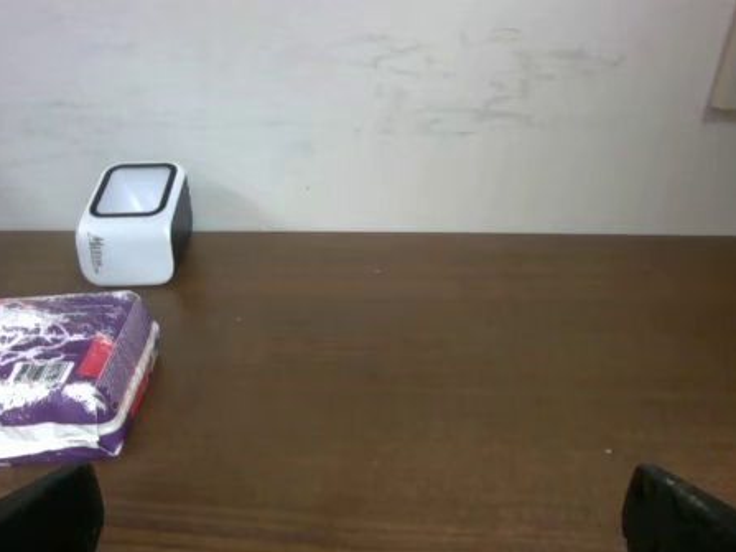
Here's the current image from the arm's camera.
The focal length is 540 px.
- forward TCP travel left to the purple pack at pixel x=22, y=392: 17.6 cm
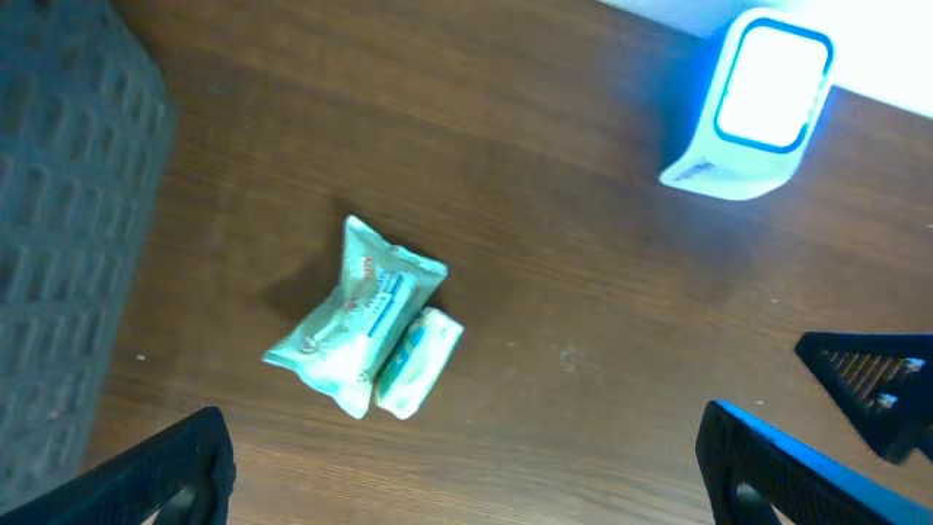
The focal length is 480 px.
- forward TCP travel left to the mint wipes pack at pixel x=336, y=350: 19.0 cm
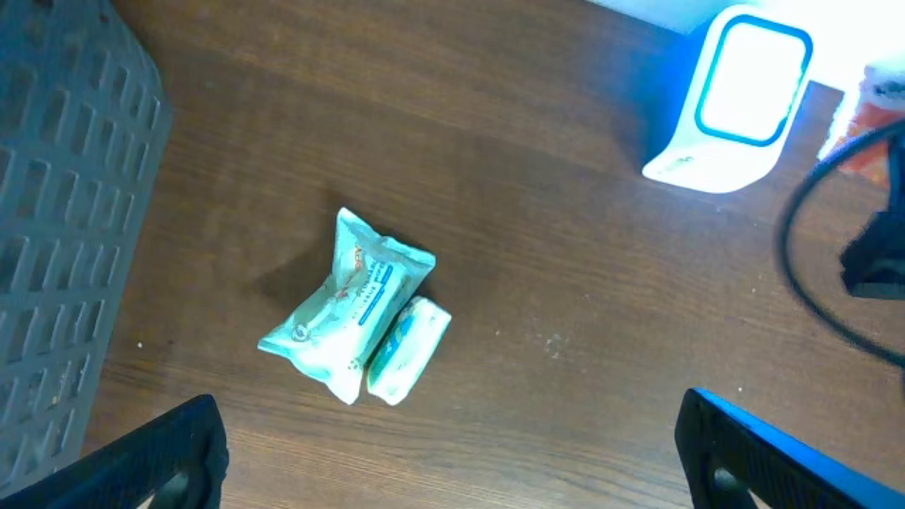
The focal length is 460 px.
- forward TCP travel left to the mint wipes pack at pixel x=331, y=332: 19.2 cm
